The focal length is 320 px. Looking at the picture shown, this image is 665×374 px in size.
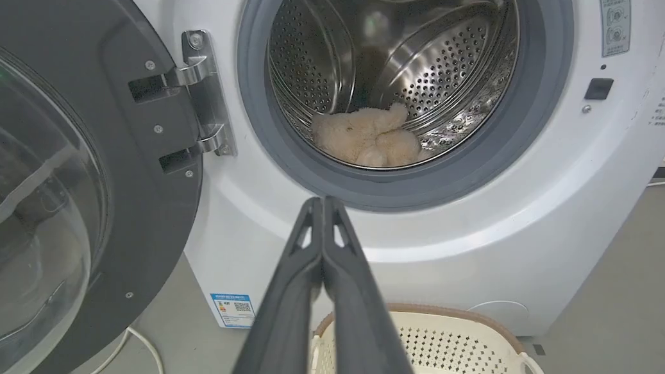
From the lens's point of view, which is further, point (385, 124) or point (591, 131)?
point (385, 124)

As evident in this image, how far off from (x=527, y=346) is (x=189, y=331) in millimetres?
660

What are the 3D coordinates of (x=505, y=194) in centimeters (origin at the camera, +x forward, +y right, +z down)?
(40.0, 22.1, 1.0)

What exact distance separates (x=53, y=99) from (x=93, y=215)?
0.10 metres

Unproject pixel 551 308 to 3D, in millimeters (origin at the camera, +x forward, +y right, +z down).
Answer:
(506, 358, 200)

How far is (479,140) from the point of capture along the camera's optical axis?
1.344ft

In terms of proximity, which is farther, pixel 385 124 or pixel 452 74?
pixel 452 74

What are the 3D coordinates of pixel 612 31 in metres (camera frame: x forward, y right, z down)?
(0.282, 0.263, -0.146)

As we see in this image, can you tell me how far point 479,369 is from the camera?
0.50 metres

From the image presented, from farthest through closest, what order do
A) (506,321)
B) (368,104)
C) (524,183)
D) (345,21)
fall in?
(368,104) → (345,21) → (506,321) → (524,183)

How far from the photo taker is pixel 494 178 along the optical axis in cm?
39.1

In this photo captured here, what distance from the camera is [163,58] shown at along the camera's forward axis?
275mm

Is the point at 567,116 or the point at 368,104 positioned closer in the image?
the point at 567,116

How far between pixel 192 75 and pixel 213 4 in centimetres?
7.0

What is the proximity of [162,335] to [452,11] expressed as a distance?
87.1 cm

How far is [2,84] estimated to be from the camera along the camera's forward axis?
0.20 m

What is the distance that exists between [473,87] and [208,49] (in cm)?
54.8

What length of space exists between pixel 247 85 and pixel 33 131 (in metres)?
0.18

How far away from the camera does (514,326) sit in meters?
0.54

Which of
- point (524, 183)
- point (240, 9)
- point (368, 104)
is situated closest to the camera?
point (240, 9)

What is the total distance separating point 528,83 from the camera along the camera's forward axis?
33.4cm

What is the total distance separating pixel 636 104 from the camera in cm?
30.6

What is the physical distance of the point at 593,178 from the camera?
1.160ft
